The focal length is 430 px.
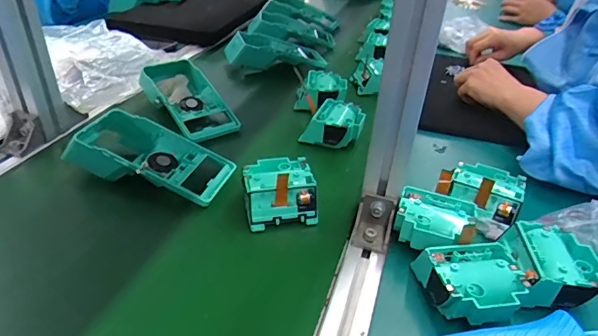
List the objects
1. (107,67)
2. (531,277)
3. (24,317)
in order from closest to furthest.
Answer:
(531,277)
(24,317)
(107,67)

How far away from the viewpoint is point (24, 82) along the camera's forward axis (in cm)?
52.8

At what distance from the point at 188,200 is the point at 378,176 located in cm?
21.0

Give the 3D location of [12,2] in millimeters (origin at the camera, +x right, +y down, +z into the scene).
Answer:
(-318, -184, 483)

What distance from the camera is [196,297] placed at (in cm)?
45.8

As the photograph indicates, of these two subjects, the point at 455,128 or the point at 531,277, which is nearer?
the point at 531,277

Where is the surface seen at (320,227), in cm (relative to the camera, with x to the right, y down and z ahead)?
(2.3, 6.4, 46.3)

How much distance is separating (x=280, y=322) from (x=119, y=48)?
1.791 feet

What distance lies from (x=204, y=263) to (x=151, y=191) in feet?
0.34

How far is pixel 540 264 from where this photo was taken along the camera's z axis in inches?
14.64

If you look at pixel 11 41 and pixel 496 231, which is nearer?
pixel 496 231

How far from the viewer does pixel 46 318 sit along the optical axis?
1.381ft

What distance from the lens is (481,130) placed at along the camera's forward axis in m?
0.64

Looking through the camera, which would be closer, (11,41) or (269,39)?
(11,41)

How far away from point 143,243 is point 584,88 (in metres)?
0.52

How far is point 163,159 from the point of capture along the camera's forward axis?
51.2cm

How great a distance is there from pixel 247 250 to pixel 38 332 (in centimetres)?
21.0

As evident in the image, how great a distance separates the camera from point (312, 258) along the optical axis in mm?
455

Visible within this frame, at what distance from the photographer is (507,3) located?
1.22 metres

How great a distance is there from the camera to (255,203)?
45.8 centimetres

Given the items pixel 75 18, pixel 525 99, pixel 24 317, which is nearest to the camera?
pixel 24 317

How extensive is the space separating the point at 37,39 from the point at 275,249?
0.38 m

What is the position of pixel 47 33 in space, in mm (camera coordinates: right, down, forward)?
(-430, -230, 743)
